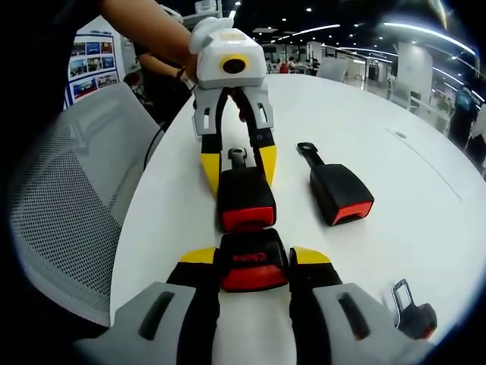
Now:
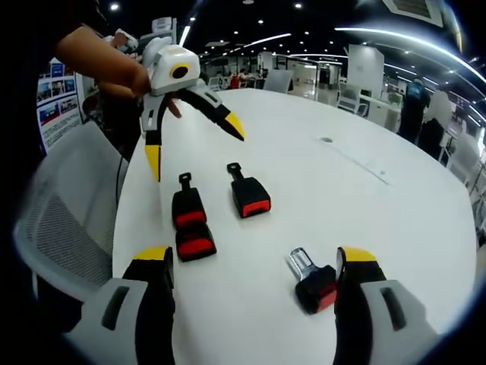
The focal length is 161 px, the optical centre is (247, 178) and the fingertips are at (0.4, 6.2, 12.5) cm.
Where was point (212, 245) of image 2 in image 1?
[283, 276]
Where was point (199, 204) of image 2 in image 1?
[265, 195]
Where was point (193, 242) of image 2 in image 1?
[252, 269]
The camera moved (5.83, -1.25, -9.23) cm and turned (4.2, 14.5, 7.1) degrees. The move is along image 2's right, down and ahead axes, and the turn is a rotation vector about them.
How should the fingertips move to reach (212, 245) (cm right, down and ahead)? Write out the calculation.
Match in image 1: (283, 276)
Lens distortion: too large to triangulate
Depth by eye: about 18.8 cm
Right of the camera: about -4.5 cm
Down from the camera: about 8.6 cm
From the fingertips = (right, down, depth) - fingertips = (-4.5, 8.6, 18.8) - (0.4, 6.2, 12.5) = (-4.9, 2.4, 6.3) cm
Between the fingers? no
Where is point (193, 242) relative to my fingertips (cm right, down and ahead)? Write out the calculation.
Match in image 1: (252, 269)
Lens distortion: large, but it has little effect on this depth
With the camera's turn undone = (252, 269) rotated by (-4.2, -14.5, -7.1) degrees = (223, 288)
Disparity in y = 288 - 242 = 46 px
Pixels from centre = 288 - 178 = 110 px
Depth = (focal length * move down - pixels from centre * move ahead) / disparity = (161 * (-1.25) - 110 * (-9.23)) / 46 = (-201.25 - (-1015.3)) / 46 = 814.05 / 46 = 17.7 cm
Right of the camera: about -6.7 cm
Down from the camera: about 7.8 cm
From the fingertips = (right, down, depth) - fingertips = (-6.7, 7.8, 17.7) - (0.4, 6.2, 12.5) = (-7.1, 1.6, 5.2) cm
Between the fingers? no
